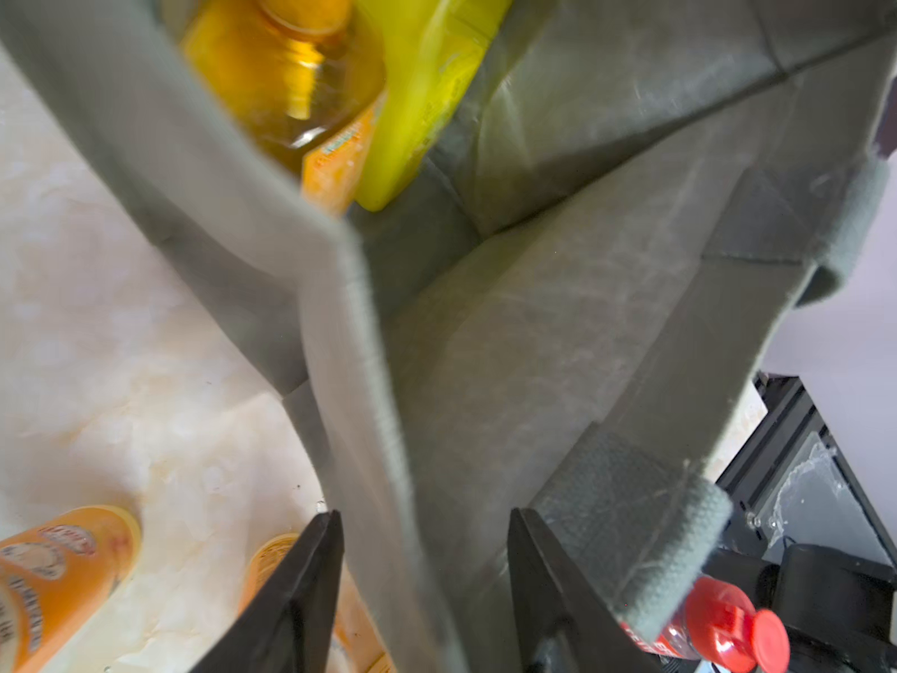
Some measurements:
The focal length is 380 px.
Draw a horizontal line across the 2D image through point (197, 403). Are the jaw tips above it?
No.
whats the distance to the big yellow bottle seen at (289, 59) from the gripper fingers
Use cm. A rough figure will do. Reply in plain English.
From the fingertips, the distance to the big yellow bottle seen at (289, 59) comes to 17 centimeters.
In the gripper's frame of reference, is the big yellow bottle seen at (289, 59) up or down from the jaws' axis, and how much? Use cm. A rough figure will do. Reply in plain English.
The up/down offset of the big yellow bottle seen at (289, 59) from the tool axis, in gripper coordinates, is 11 centimeters up.
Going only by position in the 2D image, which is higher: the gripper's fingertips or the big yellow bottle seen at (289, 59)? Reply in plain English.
The big yellow bottle seen at (289, 59) is higher in the 2D image.
